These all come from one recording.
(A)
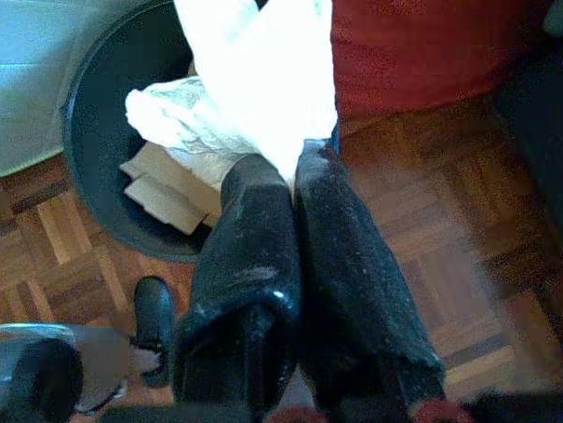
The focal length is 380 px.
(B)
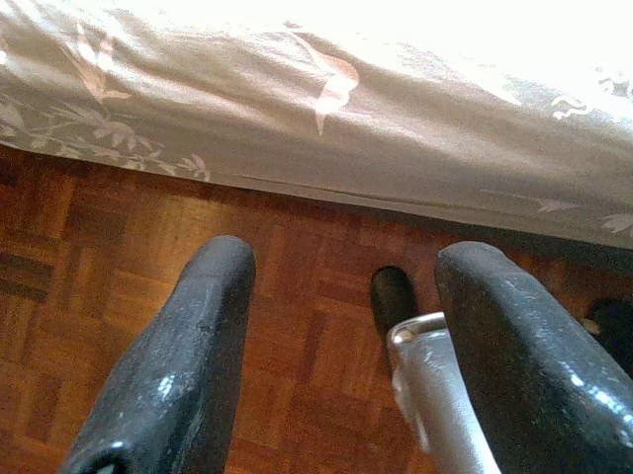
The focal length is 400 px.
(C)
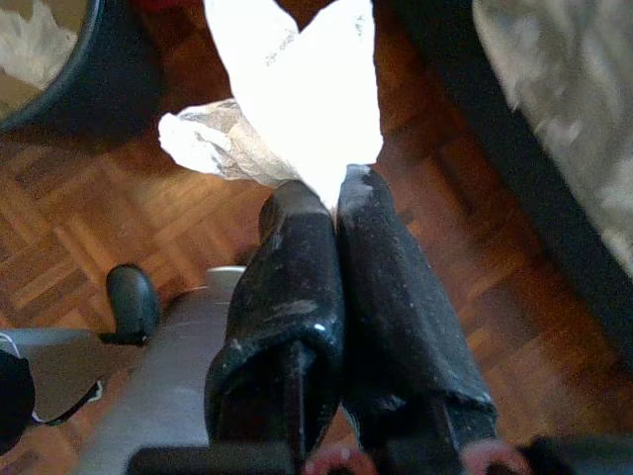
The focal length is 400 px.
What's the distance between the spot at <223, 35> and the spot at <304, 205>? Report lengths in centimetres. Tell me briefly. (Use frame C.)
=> Just about 3.9 centimetres.
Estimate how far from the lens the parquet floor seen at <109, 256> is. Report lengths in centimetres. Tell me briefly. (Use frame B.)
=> 74.6 centimetres.
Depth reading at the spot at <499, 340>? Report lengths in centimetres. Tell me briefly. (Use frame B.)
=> Roughly 7.2 centimetres.
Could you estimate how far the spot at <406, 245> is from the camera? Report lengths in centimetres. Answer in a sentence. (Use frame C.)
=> The camera is 6.3 centimetres from the spot at <406, 245>.
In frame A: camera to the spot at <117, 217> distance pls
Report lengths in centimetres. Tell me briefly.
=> About 42.8 centimetres from the camera.
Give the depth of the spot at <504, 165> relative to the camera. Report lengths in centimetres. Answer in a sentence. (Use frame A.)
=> It's roughly 65.5 centimetres from the lens.
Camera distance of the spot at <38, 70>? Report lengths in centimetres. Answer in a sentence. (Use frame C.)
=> That's 50.7 centimetres.
